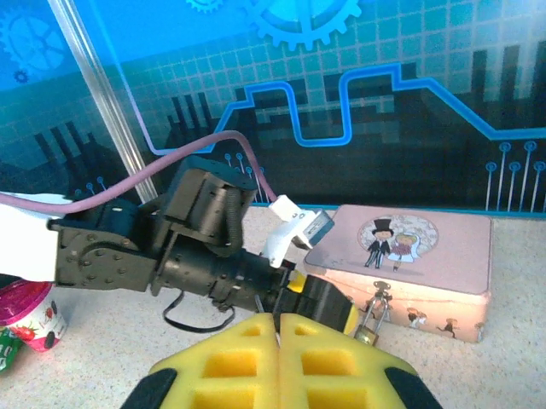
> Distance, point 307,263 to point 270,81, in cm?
Roughly 43.0 centimetres.
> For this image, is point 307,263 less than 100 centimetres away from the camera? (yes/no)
yes
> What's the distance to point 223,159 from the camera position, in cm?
Roughly 89.4 centimetres.
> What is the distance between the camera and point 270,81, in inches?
Around 28.6 inches.
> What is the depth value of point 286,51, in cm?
Roughly 67.9 centimetres.
